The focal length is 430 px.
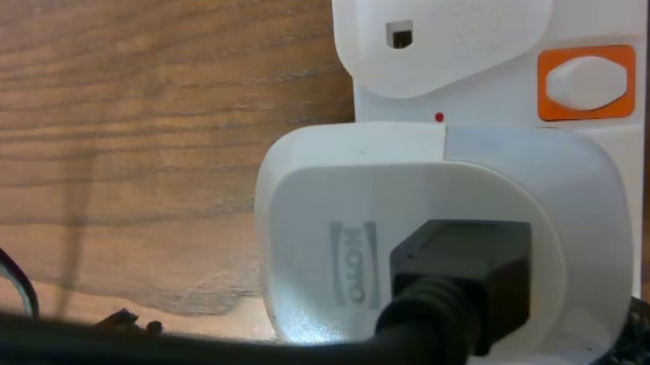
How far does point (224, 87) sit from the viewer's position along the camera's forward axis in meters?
0.148

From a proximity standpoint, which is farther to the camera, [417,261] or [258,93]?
[258,93]

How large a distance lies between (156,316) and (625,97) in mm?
173

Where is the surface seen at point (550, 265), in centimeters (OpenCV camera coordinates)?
(3.5, 1.3, 6.4)

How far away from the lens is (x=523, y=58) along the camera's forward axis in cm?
9.0

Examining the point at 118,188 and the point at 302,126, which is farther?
the point at 118,188

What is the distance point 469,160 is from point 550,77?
3.9 centimetres

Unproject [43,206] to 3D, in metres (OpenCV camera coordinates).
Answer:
(-0.121, 0.010, 0.187)

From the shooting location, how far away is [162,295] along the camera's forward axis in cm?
17.2

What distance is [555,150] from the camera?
0.068 metres

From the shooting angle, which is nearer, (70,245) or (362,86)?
(362,86)

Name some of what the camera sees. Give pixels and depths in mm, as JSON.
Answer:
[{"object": "white adapter", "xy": [430, 192], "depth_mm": 70}]

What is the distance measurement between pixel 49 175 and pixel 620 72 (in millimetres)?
203

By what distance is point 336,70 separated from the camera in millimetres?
134

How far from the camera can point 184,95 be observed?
15.4 centimetres

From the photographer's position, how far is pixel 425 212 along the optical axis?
70mm

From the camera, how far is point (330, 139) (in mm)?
79

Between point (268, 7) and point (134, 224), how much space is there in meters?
0.098
